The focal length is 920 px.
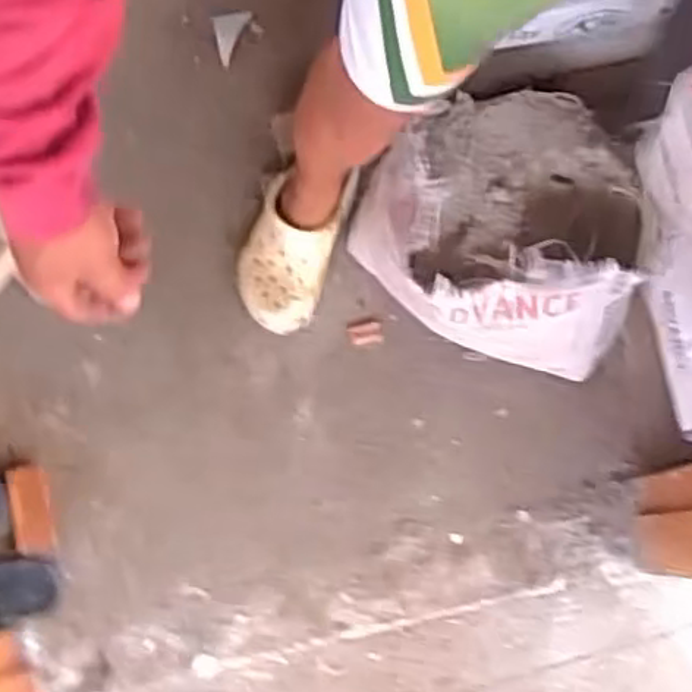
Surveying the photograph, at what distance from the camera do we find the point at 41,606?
1.106 meters

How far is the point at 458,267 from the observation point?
1024 millimetres

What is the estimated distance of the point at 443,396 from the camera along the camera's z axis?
1.217 meters

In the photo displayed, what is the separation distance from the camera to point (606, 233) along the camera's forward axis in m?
1.088

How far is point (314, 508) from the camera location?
1177 mm

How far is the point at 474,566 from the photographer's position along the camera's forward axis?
1165mm

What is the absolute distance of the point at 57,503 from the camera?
1.146m

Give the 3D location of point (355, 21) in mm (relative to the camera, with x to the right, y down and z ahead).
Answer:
(7, -254, 709)

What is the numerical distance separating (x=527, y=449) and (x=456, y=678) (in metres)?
0.308

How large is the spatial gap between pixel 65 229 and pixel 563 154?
0.692 m

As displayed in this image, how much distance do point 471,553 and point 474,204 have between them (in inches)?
17.25

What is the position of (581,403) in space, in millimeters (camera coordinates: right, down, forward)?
(309, 75, 1209)

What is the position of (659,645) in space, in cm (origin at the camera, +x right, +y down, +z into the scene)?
(41.6, 39.7, 123.6)

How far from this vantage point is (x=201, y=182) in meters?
1.264

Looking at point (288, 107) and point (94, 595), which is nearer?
point (94, 595)

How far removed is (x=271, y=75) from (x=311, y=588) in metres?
0.706

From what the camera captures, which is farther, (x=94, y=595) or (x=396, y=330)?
(x=396, y=330)

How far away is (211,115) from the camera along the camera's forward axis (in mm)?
1288

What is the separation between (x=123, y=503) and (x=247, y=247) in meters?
0.365

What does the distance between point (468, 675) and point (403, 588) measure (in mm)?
157
